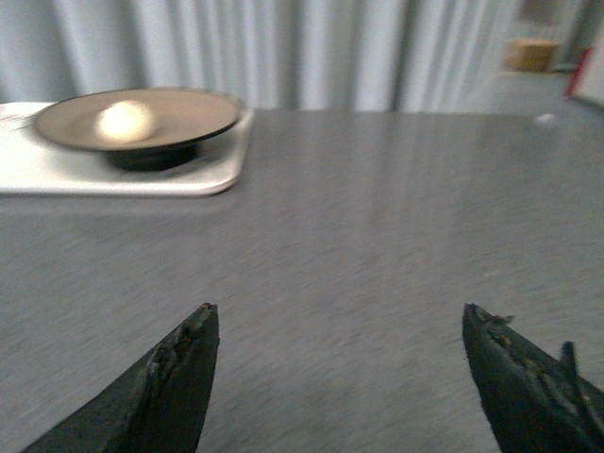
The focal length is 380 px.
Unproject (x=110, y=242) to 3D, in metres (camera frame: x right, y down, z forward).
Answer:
(-0.167, 0.010, 0.325)

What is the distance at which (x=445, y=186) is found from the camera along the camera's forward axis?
1.558ft

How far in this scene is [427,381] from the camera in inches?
8.85

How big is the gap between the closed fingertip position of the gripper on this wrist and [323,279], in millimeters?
203

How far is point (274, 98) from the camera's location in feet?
2.029

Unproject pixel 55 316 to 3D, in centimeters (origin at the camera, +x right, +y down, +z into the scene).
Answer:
(-16.5, 5.7, 24.8)

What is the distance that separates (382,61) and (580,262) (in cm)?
40.7

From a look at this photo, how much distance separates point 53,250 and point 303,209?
0.230 m

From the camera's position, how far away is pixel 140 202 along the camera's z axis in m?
0.386

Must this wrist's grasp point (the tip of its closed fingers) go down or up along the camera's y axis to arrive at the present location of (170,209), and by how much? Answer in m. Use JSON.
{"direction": "up", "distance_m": 0.044}

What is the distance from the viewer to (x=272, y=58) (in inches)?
22.93

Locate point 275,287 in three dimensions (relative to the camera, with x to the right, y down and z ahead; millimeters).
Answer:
(-21, 43, 290)

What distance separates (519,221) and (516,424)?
0.381 meters

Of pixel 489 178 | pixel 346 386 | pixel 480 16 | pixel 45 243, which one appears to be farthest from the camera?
pixel 480 16

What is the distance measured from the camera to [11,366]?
0.214 meters

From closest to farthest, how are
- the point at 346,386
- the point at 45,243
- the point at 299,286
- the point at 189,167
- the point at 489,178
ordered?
the point at 346,386
the point at 299,286
the point at 45,243
the point at 189,167
the point at 489,178

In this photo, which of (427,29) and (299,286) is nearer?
(299,286)

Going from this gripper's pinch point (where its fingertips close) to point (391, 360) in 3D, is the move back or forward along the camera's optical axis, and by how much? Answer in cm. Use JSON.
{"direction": "forward", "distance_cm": 13.6}

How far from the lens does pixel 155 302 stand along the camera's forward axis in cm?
26.7

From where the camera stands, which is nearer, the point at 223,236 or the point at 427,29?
the point at 223,236

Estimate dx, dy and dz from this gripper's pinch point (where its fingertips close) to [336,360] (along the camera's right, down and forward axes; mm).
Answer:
(13, 58, 133)

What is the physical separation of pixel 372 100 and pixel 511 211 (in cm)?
30.5

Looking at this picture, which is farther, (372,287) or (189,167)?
(189,167)

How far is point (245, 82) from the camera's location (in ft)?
1.987

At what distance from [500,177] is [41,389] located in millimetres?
539

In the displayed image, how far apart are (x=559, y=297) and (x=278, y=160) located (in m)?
0.354

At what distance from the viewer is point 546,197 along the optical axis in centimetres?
45.3
